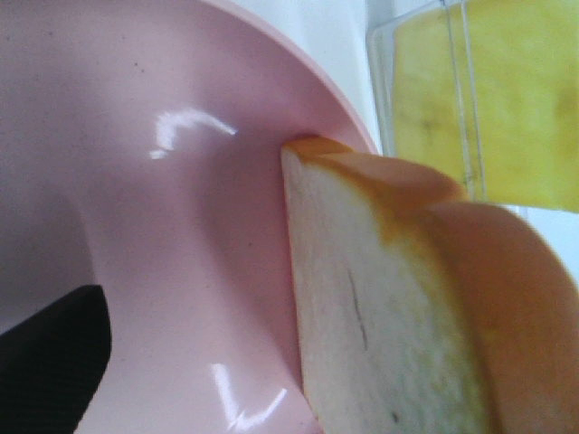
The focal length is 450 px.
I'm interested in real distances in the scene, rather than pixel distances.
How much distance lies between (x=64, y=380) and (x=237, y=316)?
75mm

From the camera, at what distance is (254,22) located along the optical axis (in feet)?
0.442

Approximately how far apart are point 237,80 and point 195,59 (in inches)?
0.62

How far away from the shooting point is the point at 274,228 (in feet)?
0.561

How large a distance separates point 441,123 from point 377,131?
0.035 metres

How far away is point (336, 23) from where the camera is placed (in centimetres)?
19.5

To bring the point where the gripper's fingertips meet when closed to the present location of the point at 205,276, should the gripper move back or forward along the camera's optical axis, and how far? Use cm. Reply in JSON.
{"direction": "forward", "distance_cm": 3.7}

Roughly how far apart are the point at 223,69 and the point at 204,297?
0.258 ft

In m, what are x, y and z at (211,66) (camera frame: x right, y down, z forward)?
(-0.025, -0.043, 0.146)

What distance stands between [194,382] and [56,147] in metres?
0.091

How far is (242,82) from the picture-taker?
6.00 inches

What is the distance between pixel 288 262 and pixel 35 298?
0.086m

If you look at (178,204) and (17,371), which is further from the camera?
(178,204)

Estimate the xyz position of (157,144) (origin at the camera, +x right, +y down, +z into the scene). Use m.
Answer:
(-0.042, -0.017, 0.144)

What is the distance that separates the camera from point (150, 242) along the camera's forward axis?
0.145 metres

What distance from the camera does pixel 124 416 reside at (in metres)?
0.145

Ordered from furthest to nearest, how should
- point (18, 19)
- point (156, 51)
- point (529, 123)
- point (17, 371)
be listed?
point (529, 123), point (156, 51), point (18, 19), point (17, 371)

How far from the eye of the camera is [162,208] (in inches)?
5.79

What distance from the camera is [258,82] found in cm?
15.3

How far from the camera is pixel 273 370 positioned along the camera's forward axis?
17.6 centimetres

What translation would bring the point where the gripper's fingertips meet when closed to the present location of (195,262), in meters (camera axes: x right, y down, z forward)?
(-0.032, -0.009, 0.035)

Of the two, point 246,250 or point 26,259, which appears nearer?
point 26,259

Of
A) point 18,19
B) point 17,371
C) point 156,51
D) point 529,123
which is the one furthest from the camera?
point 529,123

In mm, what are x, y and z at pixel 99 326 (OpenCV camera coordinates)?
(-47, 33, 114)

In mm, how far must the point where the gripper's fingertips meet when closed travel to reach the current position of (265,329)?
56

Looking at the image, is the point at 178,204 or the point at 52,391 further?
the point at 178,204

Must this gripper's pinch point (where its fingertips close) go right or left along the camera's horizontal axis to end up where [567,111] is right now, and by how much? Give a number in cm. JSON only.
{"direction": "right", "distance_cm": 9.4}
